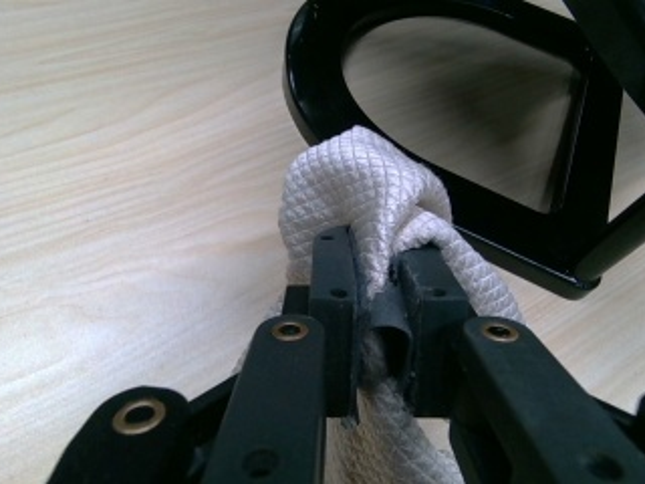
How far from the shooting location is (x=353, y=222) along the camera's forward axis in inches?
4.28

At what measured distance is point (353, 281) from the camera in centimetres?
8.5

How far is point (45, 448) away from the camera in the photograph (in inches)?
6.42

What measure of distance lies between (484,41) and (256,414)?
0.376 meters

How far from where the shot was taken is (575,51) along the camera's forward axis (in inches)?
13.65

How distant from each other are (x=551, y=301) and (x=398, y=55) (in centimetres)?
20.5

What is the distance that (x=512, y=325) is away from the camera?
0.075m

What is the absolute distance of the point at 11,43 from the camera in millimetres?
275

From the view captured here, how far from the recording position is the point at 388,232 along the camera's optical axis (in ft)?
0.318

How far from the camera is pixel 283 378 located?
62 mm

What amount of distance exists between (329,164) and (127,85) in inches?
8.44

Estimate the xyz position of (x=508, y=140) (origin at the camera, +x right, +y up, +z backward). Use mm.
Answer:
(125, 68, -290)

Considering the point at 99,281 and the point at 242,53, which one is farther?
the point at 242,53

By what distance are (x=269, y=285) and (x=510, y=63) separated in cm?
27.1

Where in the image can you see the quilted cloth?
(377,212)

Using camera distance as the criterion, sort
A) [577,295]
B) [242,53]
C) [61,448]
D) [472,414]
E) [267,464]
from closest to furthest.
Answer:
[267,464] < [472,414] < [61,448] < [577,295] < [242,53]

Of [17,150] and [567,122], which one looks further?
[567,122]

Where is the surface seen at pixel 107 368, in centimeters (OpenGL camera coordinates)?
(-8.9, -5.2, -18.1)
